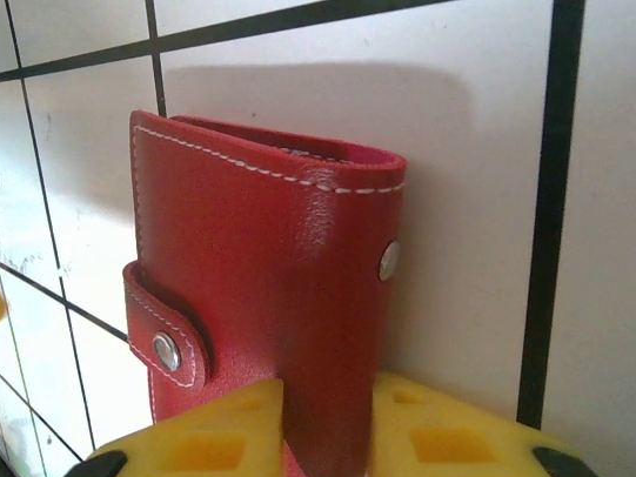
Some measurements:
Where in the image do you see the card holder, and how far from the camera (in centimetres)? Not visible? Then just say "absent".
x=269, y=284, 8 cm
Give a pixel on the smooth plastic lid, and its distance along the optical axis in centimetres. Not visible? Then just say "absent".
absent
